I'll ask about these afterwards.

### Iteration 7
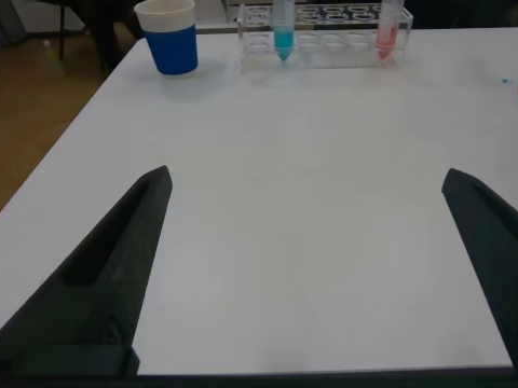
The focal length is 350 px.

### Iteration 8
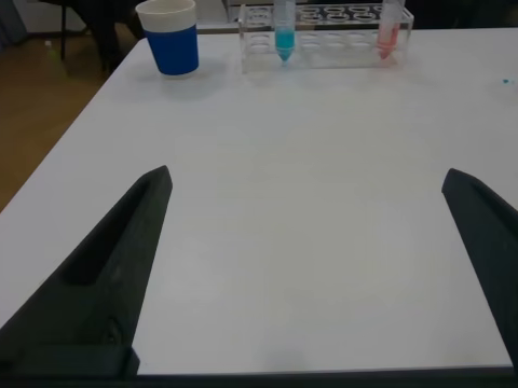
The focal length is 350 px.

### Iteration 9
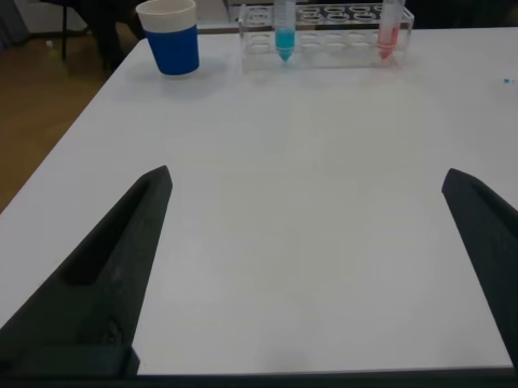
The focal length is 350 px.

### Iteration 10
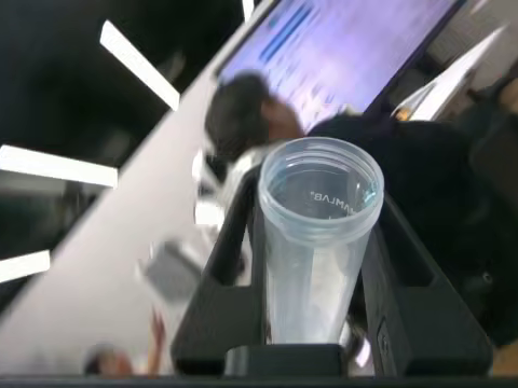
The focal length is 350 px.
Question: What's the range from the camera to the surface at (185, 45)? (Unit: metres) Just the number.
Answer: 3.964

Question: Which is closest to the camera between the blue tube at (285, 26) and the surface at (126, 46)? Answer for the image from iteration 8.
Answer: blue tube at (285, 26)

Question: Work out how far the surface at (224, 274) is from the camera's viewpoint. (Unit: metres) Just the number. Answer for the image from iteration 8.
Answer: 0.264

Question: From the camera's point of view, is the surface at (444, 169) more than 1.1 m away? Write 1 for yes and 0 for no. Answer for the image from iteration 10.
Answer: 0

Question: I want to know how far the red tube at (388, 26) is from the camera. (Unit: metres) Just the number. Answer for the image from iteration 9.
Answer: 0.466

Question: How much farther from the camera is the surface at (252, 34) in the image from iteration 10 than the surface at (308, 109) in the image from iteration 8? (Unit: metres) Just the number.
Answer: 2.365

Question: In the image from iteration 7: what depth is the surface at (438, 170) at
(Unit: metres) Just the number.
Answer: 0.333

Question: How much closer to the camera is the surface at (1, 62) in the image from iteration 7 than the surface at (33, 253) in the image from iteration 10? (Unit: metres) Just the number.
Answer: 1.158

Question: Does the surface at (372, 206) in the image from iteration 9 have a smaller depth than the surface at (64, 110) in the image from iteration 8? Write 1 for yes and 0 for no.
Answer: 1

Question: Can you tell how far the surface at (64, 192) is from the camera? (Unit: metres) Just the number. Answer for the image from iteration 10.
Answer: 3.668

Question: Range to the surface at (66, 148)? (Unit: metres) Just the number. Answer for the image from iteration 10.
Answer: 3.499

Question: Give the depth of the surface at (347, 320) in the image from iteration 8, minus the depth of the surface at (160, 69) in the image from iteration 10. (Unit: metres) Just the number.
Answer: -3.685

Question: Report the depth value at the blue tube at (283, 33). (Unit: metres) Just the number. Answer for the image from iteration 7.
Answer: 0.474

